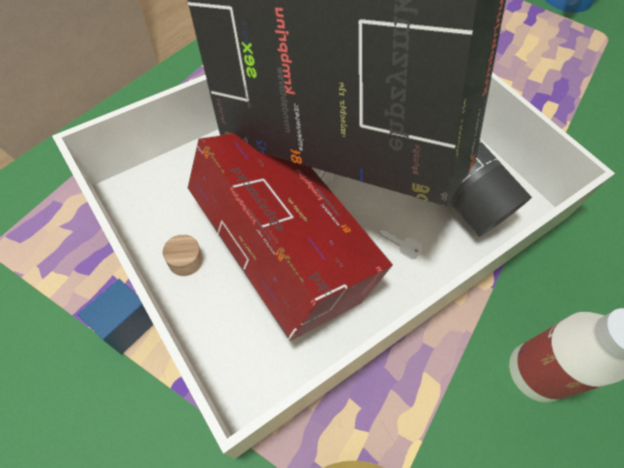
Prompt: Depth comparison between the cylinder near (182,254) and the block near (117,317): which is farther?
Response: The cylinder.

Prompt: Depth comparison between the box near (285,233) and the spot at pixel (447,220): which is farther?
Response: The spot at pixel (447,220).

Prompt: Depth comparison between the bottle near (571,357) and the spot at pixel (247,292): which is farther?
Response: The spot at pixel (247,292).

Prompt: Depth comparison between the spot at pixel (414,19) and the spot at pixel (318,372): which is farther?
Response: The spot at pixel (318,372).

